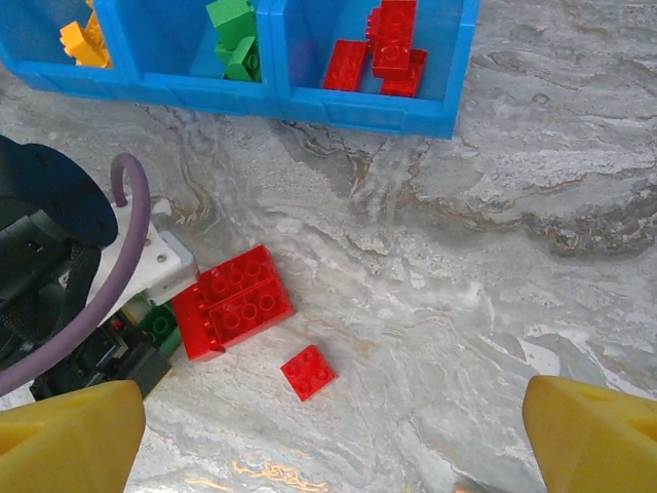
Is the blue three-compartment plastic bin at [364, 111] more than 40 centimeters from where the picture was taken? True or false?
false
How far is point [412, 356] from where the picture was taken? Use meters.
Its depth is about 0.318 meters.
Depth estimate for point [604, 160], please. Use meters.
It's roughly 0.340 meters from the lens.
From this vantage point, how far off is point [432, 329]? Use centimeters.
32.2 centimeters, roughly.
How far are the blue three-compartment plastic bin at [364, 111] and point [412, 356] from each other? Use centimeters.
Straight line: 20.5 centimeters.
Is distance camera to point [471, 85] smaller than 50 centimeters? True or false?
true
